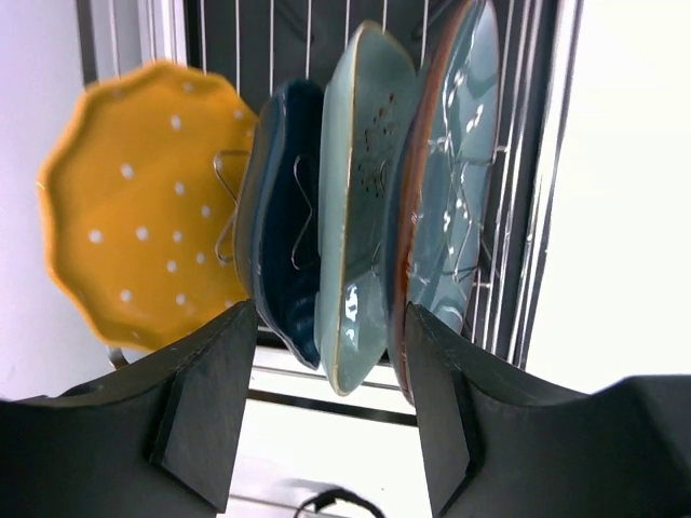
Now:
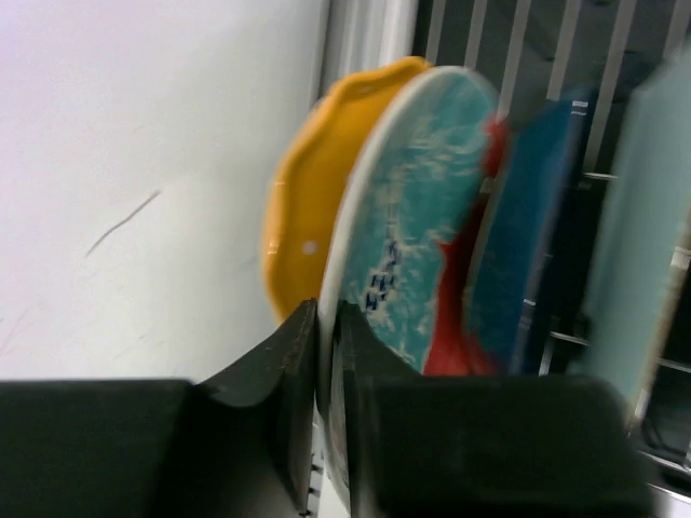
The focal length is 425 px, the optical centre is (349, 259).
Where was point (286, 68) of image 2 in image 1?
[68, 44]
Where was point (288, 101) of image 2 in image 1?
[80, 79]
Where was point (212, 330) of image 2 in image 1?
[40, 319]
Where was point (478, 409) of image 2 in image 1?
on the gripper
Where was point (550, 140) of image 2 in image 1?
[268, 124]
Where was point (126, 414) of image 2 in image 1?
on the gripper
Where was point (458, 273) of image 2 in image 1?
hidden
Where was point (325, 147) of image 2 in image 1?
[76, 145]
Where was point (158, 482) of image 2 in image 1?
on the gripper
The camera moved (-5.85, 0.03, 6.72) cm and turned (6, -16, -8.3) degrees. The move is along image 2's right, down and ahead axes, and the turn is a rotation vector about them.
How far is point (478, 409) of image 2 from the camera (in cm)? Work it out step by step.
In image 1: it moves with the camera, so can't triangulate
Depth ≈ 3.3 cm
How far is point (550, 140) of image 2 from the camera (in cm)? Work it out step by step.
In image 1: (268, 124)
Lens distortion: small
With the camera's turn undone = (268, 124) rotated by (-6, 16, 8.3) degrees = (404, 171)
Disparity in x = 404 - 550 = -146 px
Pixels from centre = 404 - 349 = 55 px
Depth = (focal length · move right - pixels from centre · move ahead) / disparity = (425 · (-5.85) - 55 · 6.72) / (-146) = (-2486.25 - 369.6) / (-146) = -2855.85 / (-146) = 19.6 cm
